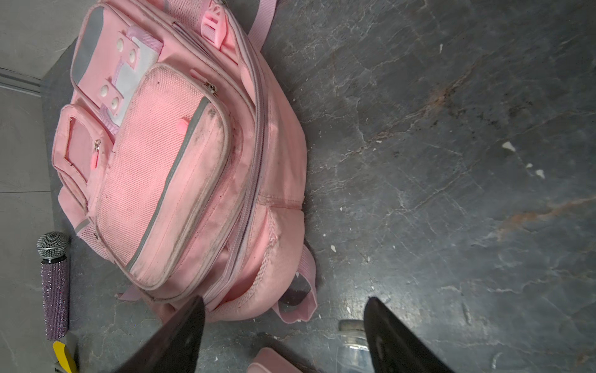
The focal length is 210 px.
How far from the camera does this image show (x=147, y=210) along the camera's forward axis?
0.233 m

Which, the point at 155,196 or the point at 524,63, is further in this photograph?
the point at 155,196

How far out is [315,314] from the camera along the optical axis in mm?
222

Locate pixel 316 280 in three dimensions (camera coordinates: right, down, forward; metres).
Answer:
(0.029, 0.092, 0.220)

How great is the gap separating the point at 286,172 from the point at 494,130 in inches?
6.36

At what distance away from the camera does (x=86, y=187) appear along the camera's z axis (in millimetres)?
314

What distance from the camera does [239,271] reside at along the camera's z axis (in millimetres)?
188

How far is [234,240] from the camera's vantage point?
0.192 m

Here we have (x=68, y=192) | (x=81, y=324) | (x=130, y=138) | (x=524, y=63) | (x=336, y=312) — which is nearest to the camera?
(x=524, y=63)

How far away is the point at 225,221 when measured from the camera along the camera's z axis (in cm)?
20.0

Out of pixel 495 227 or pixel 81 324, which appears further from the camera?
pixel 81 324

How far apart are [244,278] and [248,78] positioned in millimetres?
168

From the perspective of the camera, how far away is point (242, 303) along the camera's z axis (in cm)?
18.6

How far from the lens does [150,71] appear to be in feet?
0.745

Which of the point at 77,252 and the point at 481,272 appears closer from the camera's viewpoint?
the point at 481,272

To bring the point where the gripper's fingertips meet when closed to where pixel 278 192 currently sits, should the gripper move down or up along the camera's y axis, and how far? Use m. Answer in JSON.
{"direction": "up", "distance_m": 0.046}

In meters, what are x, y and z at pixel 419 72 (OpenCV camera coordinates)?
(0.109, -0.089, 0.174)

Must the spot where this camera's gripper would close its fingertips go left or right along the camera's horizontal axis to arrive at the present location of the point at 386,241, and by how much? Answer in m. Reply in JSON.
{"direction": "right", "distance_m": 0.088}

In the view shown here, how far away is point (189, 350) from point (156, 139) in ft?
0.681

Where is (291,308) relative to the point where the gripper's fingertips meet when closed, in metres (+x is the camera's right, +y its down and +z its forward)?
(0.002, 0.075, 0.136)

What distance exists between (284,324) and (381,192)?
0.174m

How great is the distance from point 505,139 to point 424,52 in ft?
0.288

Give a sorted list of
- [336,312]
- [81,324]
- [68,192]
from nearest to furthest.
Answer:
[336,312]
[68,192]
[81,324]

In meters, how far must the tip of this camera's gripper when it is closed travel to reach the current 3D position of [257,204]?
0.098

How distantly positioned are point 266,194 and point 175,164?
4.17 inches

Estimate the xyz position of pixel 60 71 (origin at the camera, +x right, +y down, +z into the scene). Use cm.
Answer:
(-55.3, -25.8, 50.2)

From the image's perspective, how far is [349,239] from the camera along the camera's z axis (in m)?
0.204
